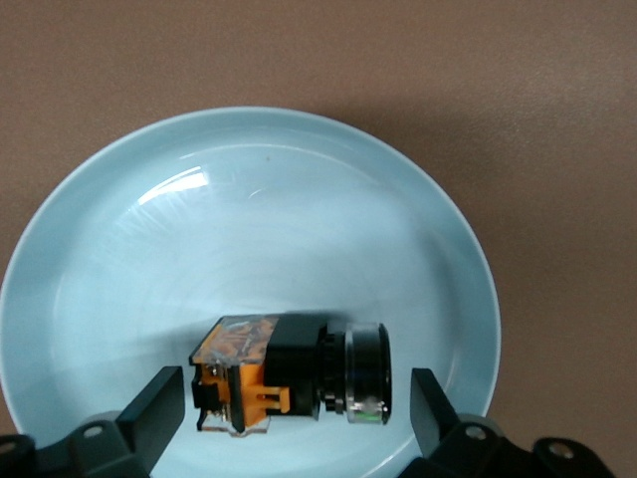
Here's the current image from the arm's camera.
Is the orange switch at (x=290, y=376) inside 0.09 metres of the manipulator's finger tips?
Yes
